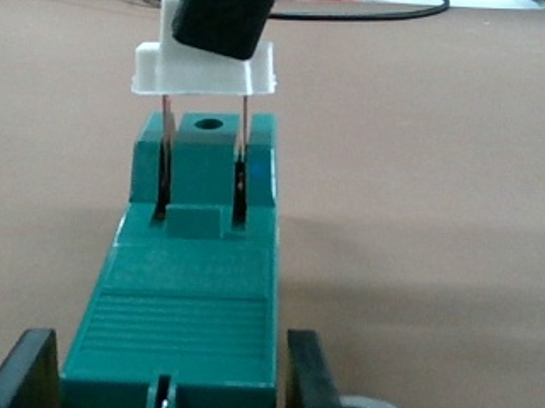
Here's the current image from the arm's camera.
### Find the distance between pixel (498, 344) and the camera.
The camera is 19.7 centimetres from pixel (498, 344).

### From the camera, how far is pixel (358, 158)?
That's 30.2 centimetres.

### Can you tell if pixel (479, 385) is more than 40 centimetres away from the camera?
no

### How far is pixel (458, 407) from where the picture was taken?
17.5 centimetres.

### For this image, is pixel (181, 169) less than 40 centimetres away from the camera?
yes

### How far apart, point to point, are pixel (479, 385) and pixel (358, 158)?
They're about 13.9 centimetres apart.

